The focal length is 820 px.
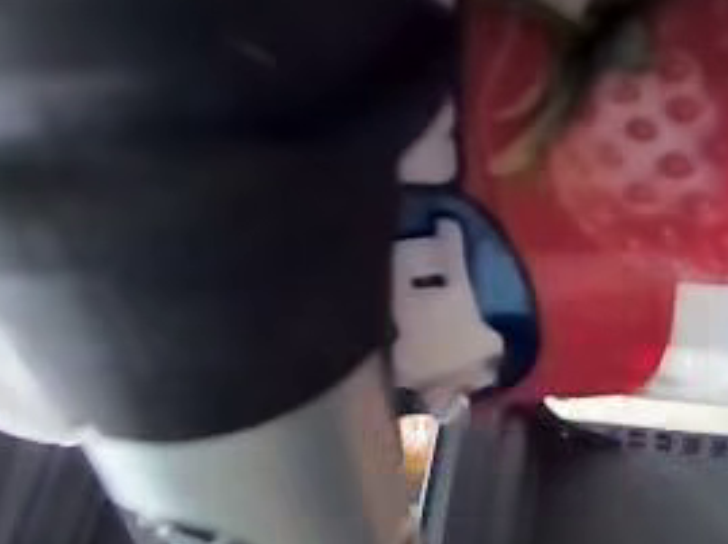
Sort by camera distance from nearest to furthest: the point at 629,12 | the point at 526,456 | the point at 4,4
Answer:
the point at 4,4, the point at 629,12, the point at 526,456

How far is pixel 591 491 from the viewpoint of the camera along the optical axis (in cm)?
72.9

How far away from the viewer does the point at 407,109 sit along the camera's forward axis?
69 mm

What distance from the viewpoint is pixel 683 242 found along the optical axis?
0.269 feet

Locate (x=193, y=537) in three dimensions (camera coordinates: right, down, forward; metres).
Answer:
(-0.016, 0.025, 0.083)

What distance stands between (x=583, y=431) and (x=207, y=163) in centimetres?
74.0

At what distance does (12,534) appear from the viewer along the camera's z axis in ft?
2.269

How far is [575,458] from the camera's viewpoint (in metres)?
0.745

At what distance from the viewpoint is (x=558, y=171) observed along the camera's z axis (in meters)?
0.081

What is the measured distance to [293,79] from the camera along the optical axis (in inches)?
2.44

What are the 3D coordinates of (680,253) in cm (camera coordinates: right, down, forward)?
(3.3, -0.2, 8.2)

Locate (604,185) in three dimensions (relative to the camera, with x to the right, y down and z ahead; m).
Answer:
(0.025, -0.009, 0.081)

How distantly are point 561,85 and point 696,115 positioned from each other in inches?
0.55

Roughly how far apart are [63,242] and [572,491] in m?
0.729

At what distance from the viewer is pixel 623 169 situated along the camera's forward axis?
0.080 m

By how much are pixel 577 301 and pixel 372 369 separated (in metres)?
0.023

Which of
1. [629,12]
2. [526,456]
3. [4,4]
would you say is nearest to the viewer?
[4,4]

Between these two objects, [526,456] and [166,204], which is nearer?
[166,204]

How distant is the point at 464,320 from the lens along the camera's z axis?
0.087 meters

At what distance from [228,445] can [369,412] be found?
0.013m

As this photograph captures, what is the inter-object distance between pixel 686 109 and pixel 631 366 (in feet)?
0.093

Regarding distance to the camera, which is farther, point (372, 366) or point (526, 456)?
point (526, 456)

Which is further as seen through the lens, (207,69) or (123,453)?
(123,453)
